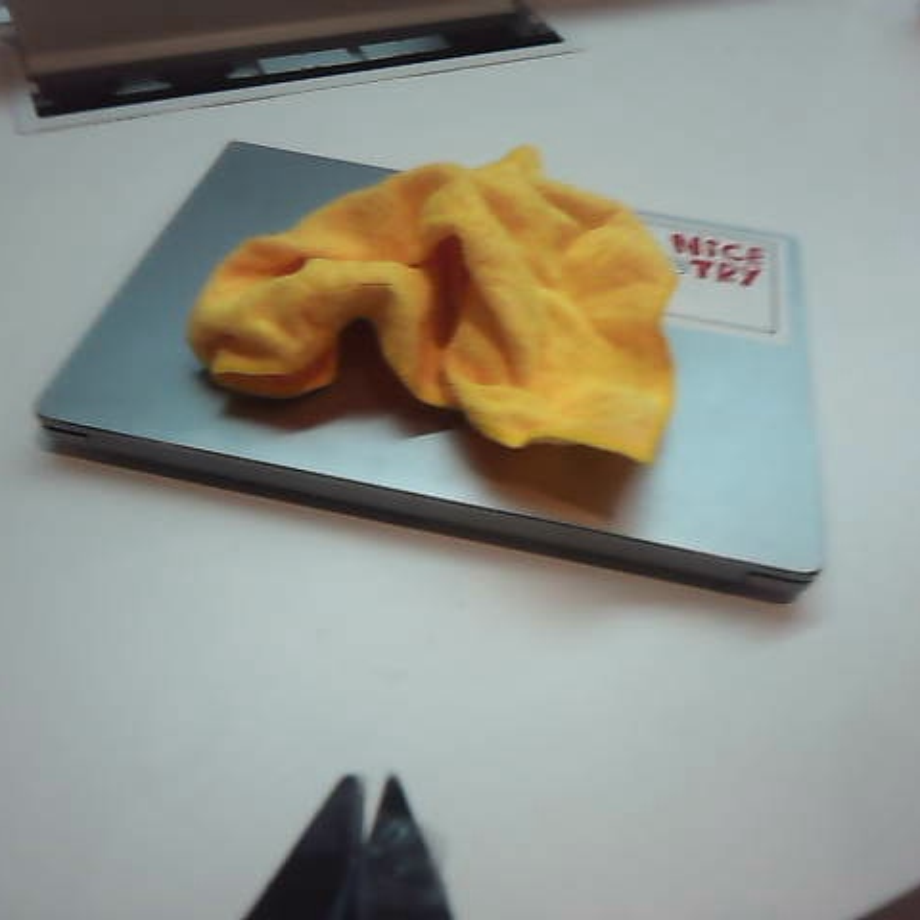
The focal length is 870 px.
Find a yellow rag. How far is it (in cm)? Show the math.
Location: (512, 292)
Endpoints: (247, 241), (660, 325)
Size in pixels = √((660 - 247)² + (325 - 241)²) = 421 px
Real size ≈ 18.0 cm
Distance from the camera = focal length · real size / size in pixels = 870 · 18.0 / 421 = 37.2 cm
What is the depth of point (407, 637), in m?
0.326
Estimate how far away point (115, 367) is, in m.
0.380
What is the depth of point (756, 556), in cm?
33.2
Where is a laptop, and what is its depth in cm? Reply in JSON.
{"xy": [721, 516], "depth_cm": 34.3}
